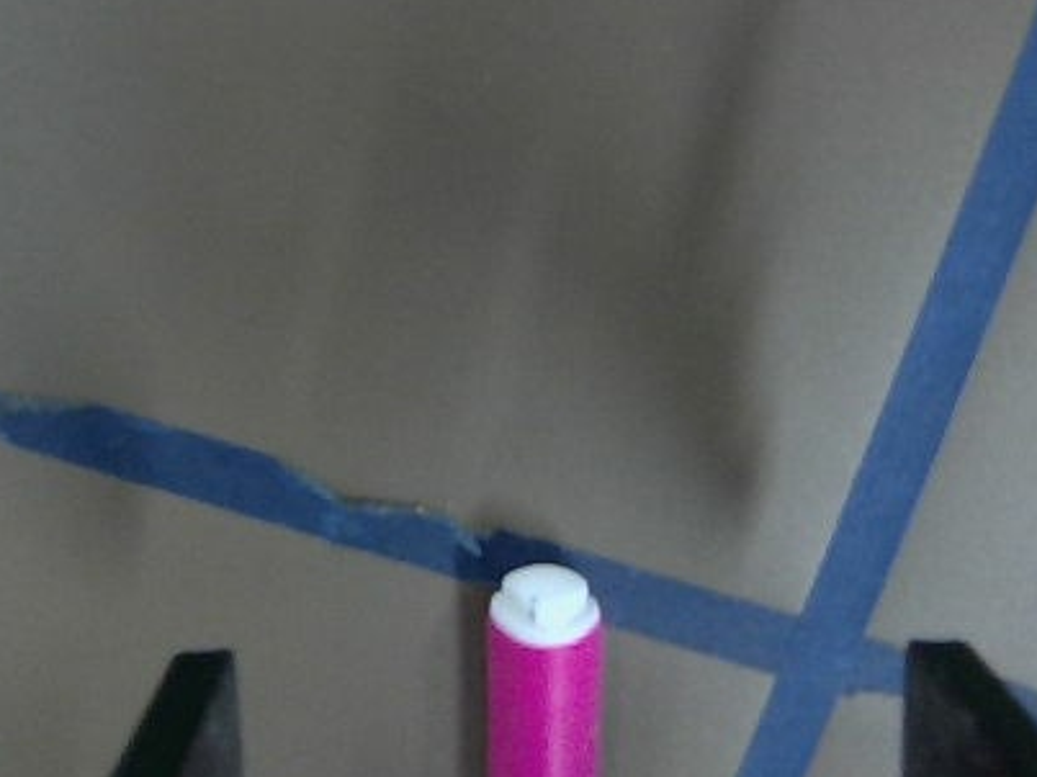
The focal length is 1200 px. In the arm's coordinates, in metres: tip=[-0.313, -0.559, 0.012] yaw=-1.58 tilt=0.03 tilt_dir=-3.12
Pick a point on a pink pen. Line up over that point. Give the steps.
Pink pen: at (544, 729)
Spot straight below the gripper: (562, 671)
Error right in the image ≈ -0.002 m
Error up in the image ≈ -0.009 m
Image right, in the arm's axes = (cos(yaw), sin(yaw)) = (cos(-1.58), sin(-1.58)) = (-0.009, -1.000)
Image up, in the arm's axes = (-sin(yaw), cos(yaw)) = (1.000, -0.009)
Move = error right × image right + error up × image up = -0.002 × (-0.009, -1.000) + (-0.009) × (1.000, -0.009) = (-0.009, 0.002) m
New position = tip + move = (-0.313, -0.559) + (-0.009, 0.002) = (-0.322, -0.557) m
Distance to move = √((-0.009)² + 0.002²) = 0.009 m
Lined up already (within 0.02 m)? 0.009 < 0.02, so yes
